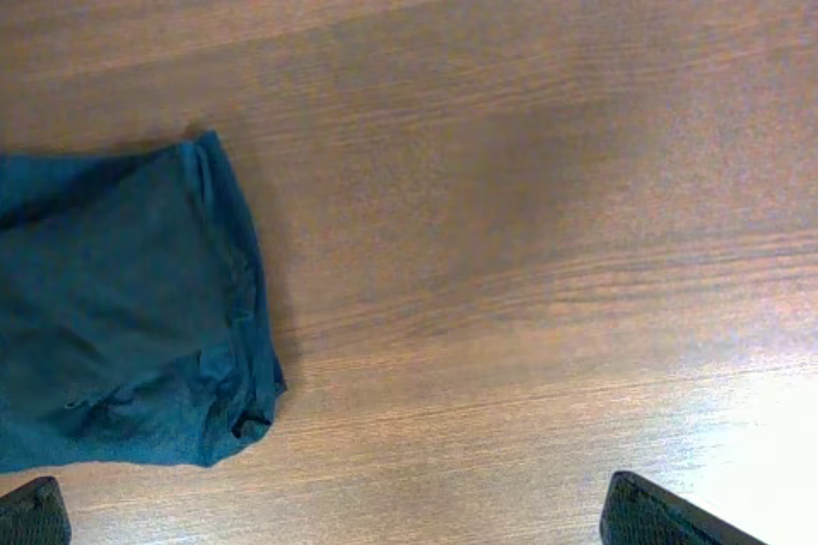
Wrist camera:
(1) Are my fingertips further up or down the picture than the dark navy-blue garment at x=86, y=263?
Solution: down
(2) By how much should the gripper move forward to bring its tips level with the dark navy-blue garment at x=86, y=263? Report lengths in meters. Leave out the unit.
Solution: 0.307
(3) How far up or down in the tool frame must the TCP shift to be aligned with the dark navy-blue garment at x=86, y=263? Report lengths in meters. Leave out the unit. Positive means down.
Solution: 0.077
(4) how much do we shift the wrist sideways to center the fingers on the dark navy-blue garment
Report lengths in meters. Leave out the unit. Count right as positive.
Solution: -0.186
